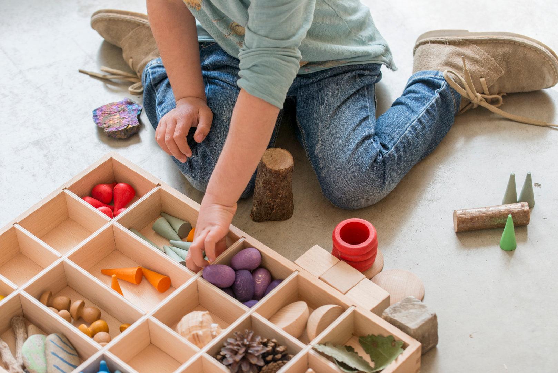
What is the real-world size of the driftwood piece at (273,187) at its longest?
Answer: 0.078 m
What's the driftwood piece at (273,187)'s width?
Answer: 0.039 m
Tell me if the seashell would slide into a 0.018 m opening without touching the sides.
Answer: no
